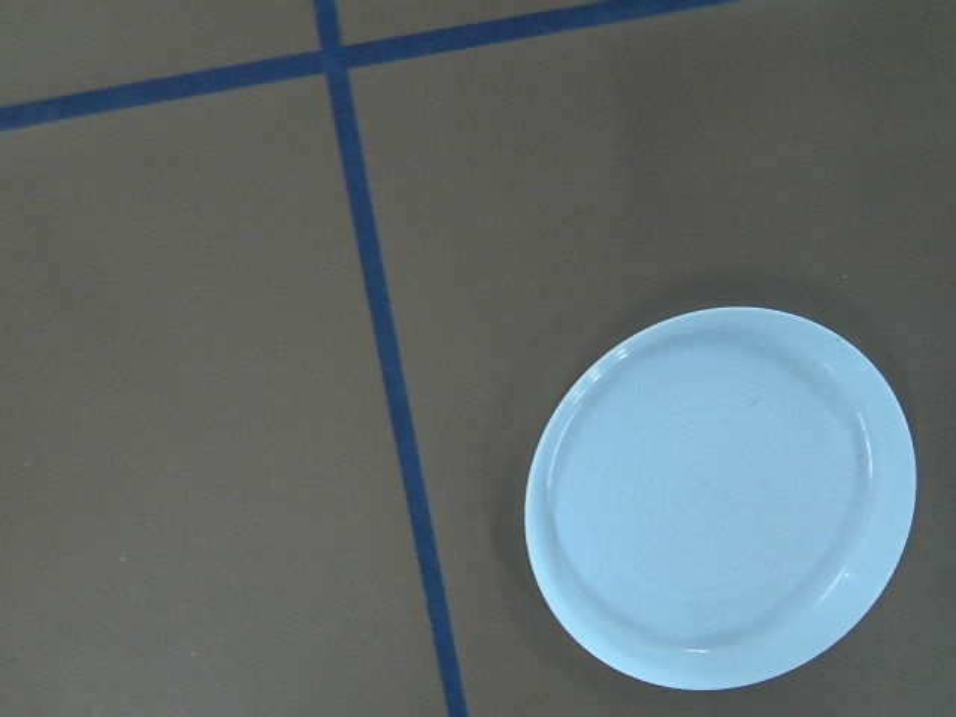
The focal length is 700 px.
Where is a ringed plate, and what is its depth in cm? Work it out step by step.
Location: (720, 498)
Opposite edges: (526, 499), (916, 499)
Apparent span = 916 − 526 = 390 px
Physical span ≈ 19.0 cm
Distance = focal length × physical span ÷ apparent span = 700 × 19.0 ÷ 390 = 34.1 cm
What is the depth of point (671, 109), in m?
0.318
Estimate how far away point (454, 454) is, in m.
0.335
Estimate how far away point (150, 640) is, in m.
0.338
